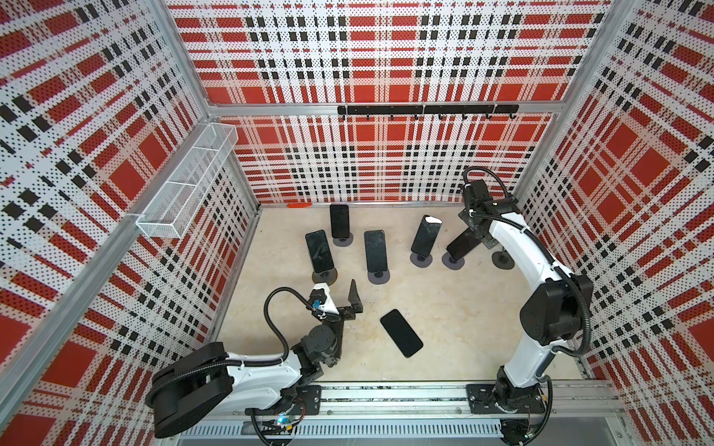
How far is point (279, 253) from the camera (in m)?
1.07
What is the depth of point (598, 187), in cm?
80.1
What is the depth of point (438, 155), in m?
1.10
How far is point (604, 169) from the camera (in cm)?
78.6
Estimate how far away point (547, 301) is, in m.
0.46
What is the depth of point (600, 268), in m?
0.80
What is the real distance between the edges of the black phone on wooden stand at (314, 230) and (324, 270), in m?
0.14
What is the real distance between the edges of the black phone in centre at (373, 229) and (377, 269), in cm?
13.7
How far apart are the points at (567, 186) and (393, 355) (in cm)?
80.9
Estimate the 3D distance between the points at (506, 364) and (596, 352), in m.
0.39
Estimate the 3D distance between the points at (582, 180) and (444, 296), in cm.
57.9
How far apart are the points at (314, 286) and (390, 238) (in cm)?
50.8
